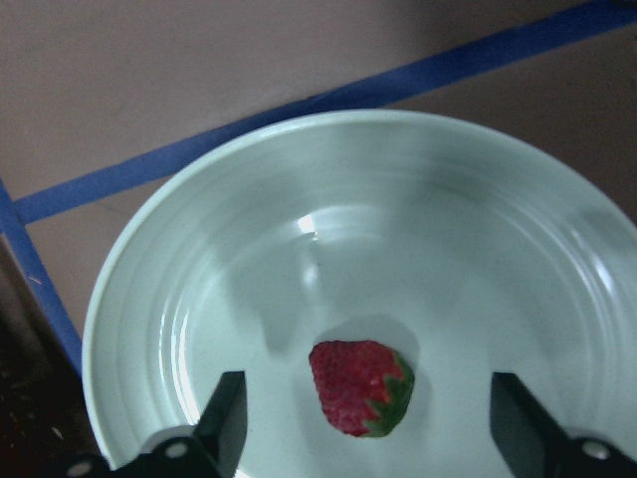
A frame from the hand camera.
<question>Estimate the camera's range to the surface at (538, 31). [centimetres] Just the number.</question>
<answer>13.8</answer>
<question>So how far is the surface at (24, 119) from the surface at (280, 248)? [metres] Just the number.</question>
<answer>0.101</answer>
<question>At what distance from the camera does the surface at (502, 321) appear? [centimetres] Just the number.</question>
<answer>16.1</answer>
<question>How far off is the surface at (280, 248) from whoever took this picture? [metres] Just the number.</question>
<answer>0.160</answer>
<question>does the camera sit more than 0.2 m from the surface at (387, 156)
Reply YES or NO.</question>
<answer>NO</answer>
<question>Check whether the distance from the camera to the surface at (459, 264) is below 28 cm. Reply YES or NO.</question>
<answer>YES</answer>
